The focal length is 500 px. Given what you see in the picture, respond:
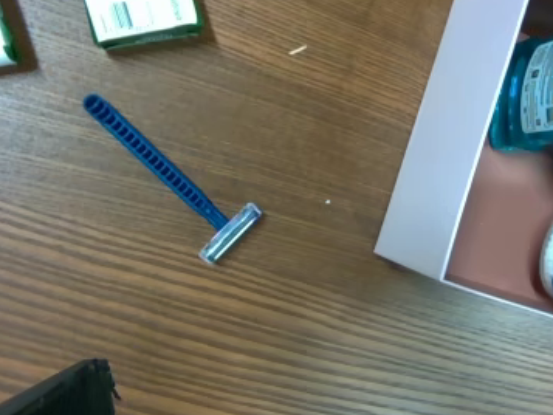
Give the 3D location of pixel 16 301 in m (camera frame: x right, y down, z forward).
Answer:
(-0.142, 0.052, 0.303)

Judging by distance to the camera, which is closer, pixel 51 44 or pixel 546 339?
pixel 51 44

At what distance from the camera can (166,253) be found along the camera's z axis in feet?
1.030

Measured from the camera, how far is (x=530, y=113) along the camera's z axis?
0.295 metres

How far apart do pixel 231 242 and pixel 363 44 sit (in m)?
0.153

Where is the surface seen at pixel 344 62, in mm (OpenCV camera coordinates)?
(45, -94, 324)

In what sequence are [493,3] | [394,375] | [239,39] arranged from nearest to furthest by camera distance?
1. [493,3]
2. [239,39]
3. [394,375]

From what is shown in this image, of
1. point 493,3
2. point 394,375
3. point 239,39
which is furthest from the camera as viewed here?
point 394,375

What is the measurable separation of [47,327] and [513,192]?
31.6 cm

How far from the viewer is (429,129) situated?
30.5 cm

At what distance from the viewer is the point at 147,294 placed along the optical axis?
314 mm

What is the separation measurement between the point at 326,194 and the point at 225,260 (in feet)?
0.250

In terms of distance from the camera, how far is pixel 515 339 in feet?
1.188

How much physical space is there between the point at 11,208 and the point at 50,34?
3.81 inches

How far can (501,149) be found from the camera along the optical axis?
13.48 inches

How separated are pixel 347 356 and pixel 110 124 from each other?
207mm

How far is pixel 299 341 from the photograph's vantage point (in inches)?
13.07

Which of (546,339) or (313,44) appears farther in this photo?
(546,339)

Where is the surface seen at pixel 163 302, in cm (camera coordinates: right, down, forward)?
(-6.6, 5.7, 31.6)

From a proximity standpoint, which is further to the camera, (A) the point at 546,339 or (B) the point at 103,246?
(A) the point at 546,339

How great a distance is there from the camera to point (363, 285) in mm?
337

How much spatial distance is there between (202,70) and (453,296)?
22.8 cm

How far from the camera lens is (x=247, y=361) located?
32.7 cm
